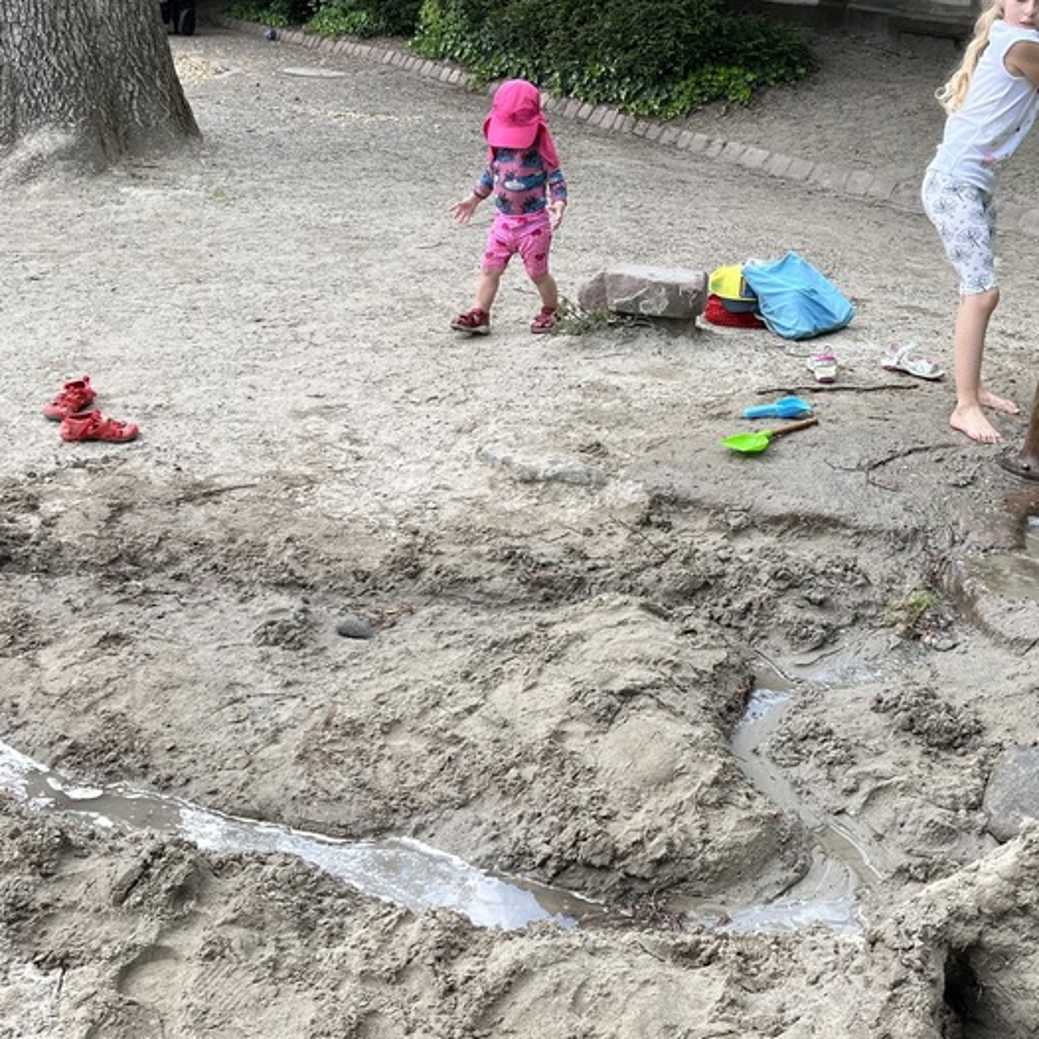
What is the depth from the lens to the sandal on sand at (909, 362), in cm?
562.5
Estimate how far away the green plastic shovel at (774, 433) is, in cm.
466.4
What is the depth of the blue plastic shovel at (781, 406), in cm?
503.5
